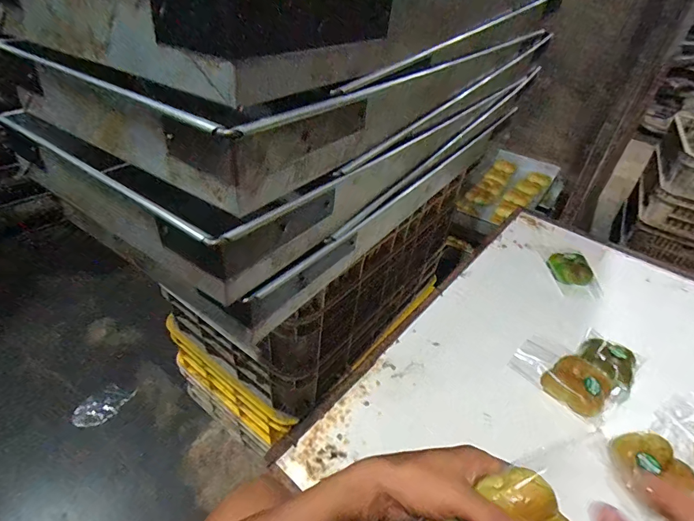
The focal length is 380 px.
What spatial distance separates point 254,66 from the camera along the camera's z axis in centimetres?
22.9

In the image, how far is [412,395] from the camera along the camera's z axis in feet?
2.534

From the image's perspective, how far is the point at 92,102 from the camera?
0.294m

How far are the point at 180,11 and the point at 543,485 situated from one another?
1.371 feet

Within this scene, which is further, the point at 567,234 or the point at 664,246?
the point at 664,246

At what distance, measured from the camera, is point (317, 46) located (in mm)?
268

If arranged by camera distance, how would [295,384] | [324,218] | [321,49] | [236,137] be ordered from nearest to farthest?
[236,137], [321,49], [324,218], [295,384]

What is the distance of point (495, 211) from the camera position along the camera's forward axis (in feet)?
5.348

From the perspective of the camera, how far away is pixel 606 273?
1104 mm

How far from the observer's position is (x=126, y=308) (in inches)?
40.83

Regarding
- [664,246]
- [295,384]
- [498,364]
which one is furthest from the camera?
[664,246]

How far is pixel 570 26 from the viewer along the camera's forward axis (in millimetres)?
1879

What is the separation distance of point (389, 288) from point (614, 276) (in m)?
0.740

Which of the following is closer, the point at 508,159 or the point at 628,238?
the point at 628,238

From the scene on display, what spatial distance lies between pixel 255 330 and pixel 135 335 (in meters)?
0.918

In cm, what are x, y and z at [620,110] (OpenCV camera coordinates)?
(91.9, -50.5, 129.0)

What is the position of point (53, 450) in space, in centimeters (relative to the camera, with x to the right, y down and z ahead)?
(-69.4, 44.9, 90.7)

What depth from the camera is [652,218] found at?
55.94 inches

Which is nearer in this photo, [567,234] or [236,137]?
[236,137]

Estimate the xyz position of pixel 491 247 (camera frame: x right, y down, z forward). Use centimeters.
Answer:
(44.0, -4.0, 117.1)

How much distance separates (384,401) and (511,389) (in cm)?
26.7

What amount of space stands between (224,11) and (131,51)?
122 mm

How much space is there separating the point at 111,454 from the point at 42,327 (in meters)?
0.356
